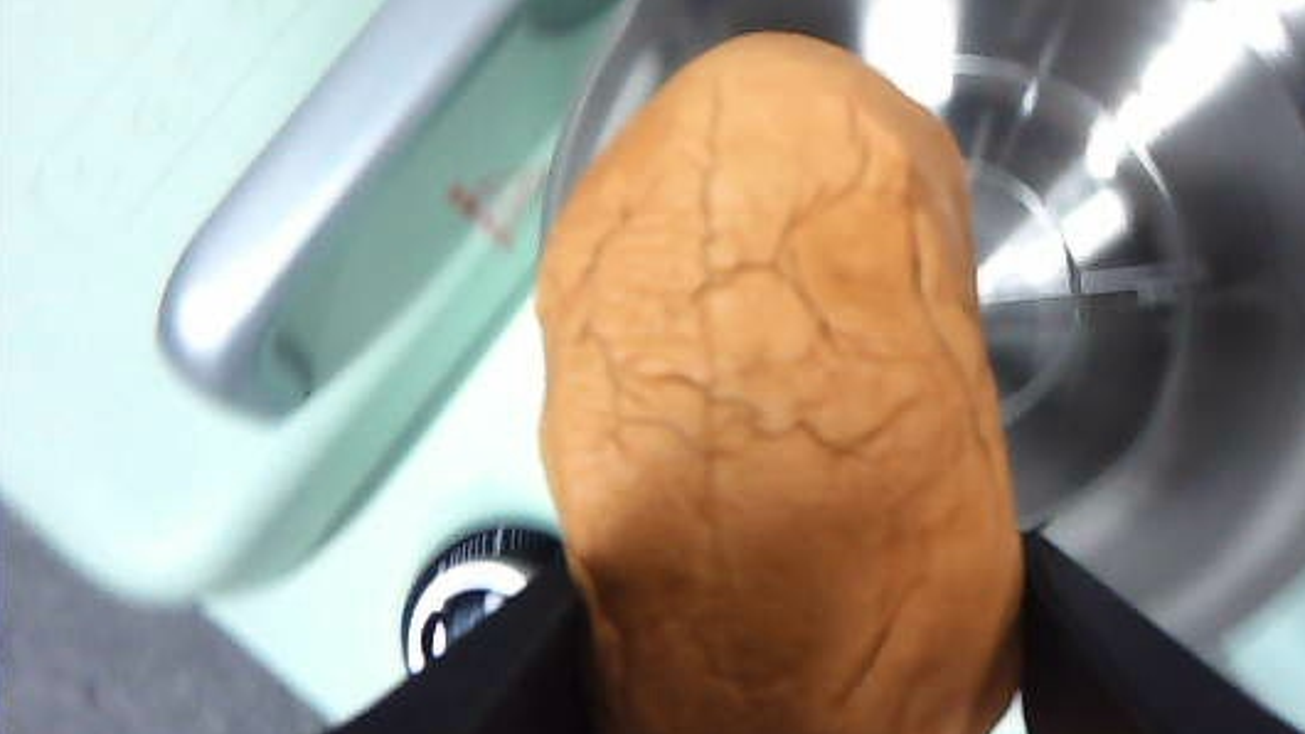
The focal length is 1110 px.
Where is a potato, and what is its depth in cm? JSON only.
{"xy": [779, 476], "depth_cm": 10.1}
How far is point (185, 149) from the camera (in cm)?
26.2
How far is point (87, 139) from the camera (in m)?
0.264
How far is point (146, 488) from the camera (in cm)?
25.2
